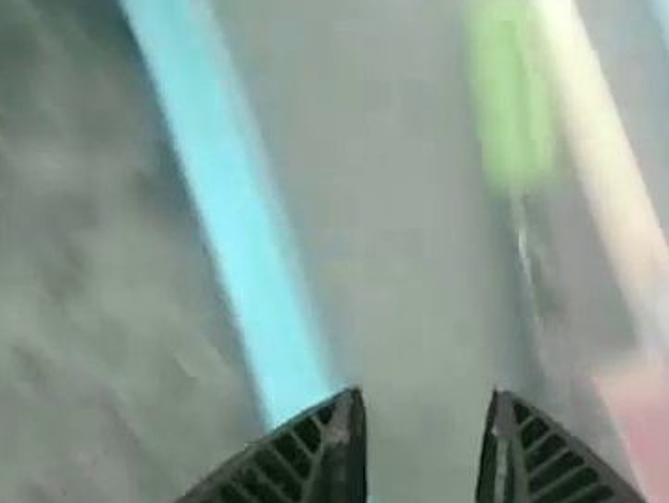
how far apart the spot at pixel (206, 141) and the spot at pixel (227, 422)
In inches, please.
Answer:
Approximately 2.1 in
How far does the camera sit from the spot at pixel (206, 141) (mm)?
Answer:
Approximately 162 mm
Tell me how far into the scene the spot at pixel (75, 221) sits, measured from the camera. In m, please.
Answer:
Approximately 0.156 m
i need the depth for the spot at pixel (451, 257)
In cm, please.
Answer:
Approximately 16.6 cm
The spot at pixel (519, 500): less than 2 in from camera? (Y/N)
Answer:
N
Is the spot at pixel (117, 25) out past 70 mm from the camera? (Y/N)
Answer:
Y
